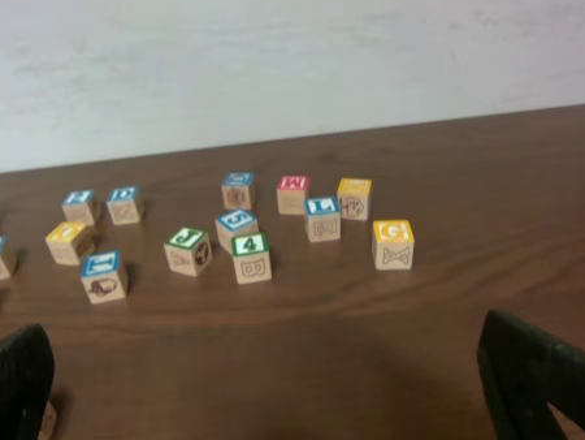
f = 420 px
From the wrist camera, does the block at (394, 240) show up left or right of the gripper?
right

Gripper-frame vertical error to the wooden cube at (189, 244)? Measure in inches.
down: 4.5

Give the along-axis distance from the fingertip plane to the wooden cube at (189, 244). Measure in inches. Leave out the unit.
9.8

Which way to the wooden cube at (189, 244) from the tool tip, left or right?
left

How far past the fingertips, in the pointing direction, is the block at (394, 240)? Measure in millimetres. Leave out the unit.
229

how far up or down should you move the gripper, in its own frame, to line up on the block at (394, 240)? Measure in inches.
down: 3.9

